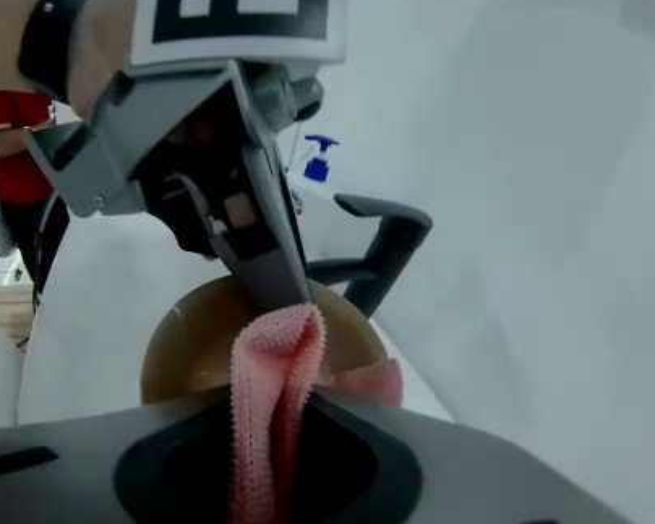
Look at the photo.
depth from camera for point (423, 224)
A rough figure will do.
around 0.21 m
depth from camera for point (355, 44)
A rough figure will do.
around 0.35 m
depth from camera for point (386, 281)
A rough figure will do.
around 0.24 m
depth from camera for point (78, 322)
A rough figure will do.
around 0.18 m
